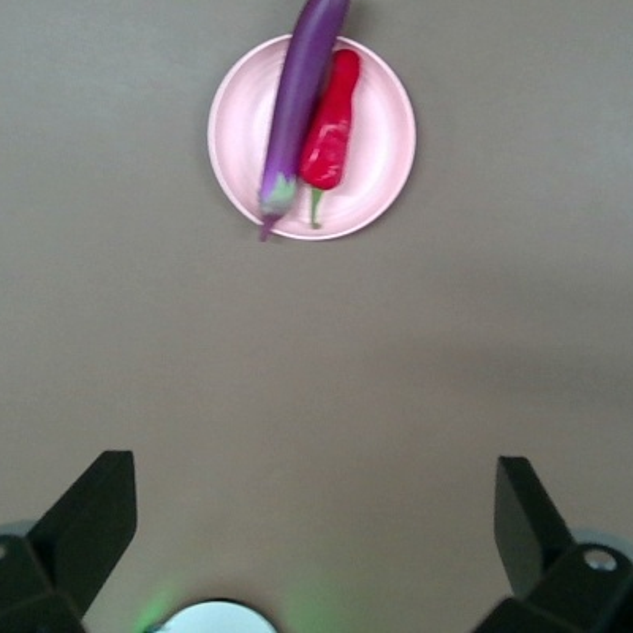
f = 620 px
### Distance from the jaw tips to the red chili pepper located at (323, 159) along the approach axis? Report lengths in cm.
41.4 cm.

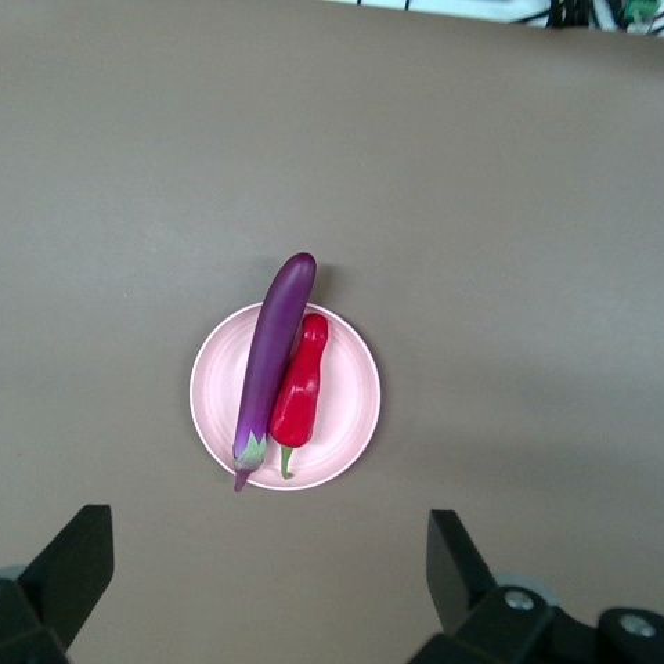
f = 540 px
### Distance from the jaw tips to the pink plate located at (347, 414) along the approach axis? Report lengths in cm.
39.8 cm.

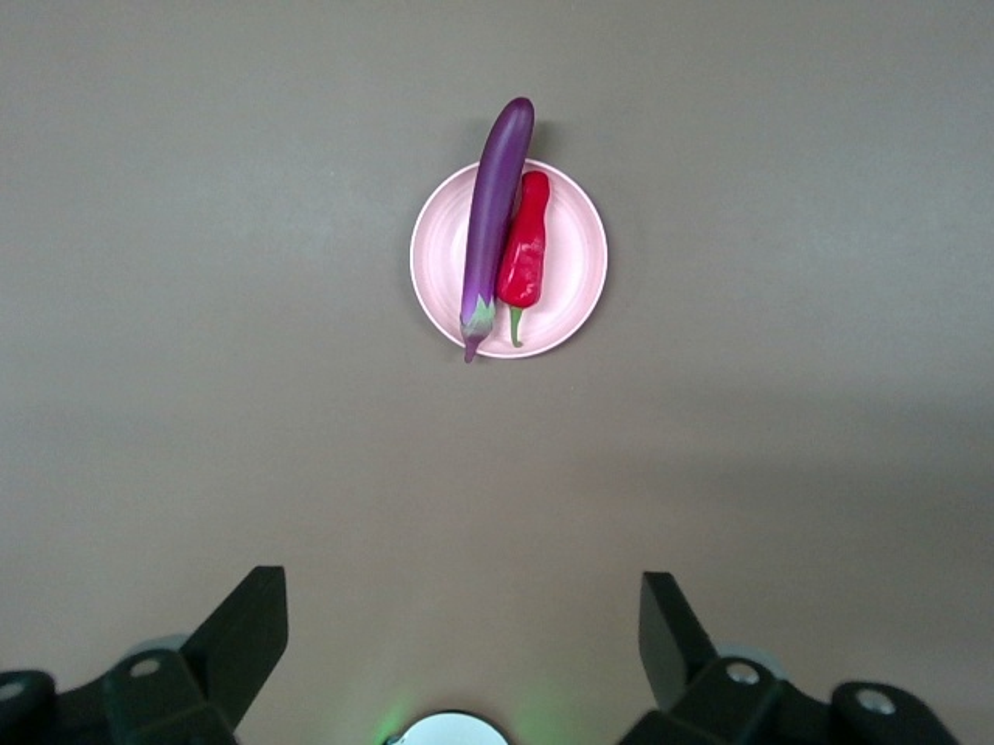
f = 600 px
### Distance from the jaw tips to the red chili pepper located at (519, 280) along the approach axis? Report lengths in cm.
42.3 cm.

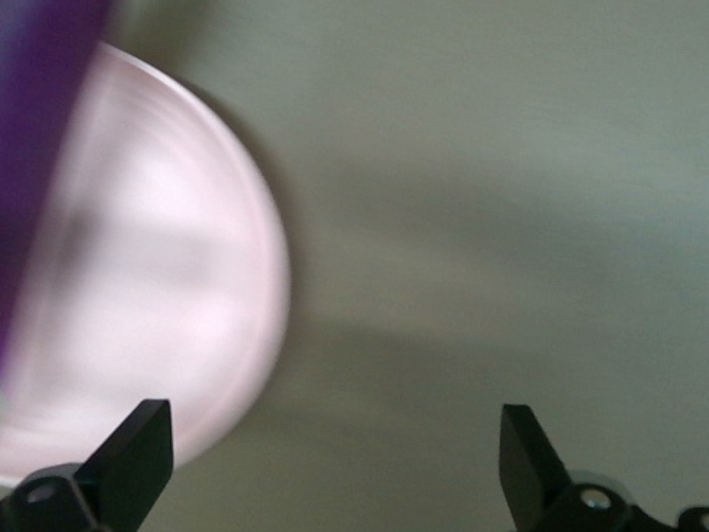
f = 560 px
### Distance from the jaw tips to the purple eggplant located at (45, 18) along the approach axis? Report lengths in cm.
2.7 cm.

